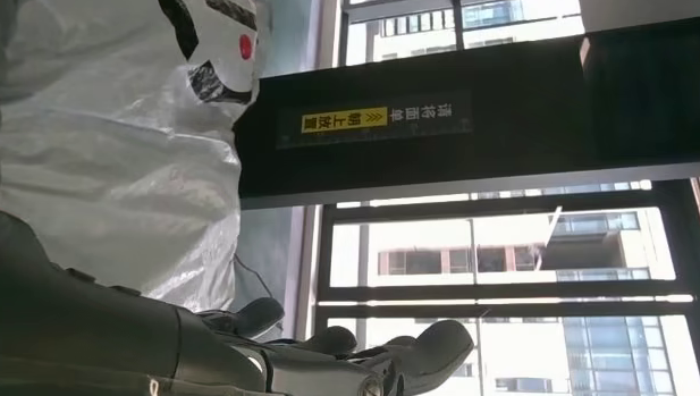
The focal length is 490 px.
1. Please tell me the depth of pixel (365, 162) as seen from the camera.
488mm
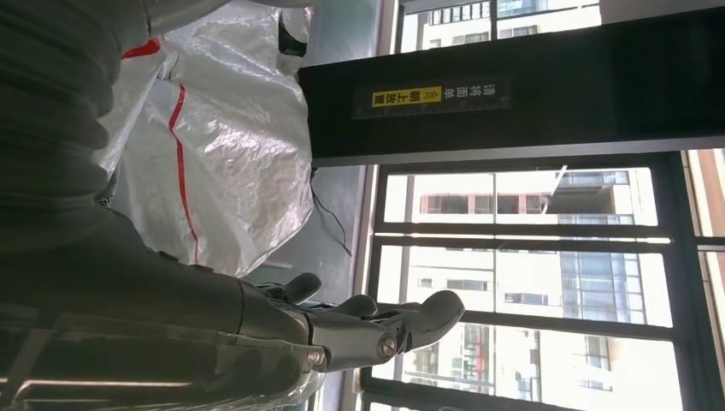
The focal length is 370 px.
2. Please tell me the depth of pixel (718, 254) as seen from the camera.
2182mm
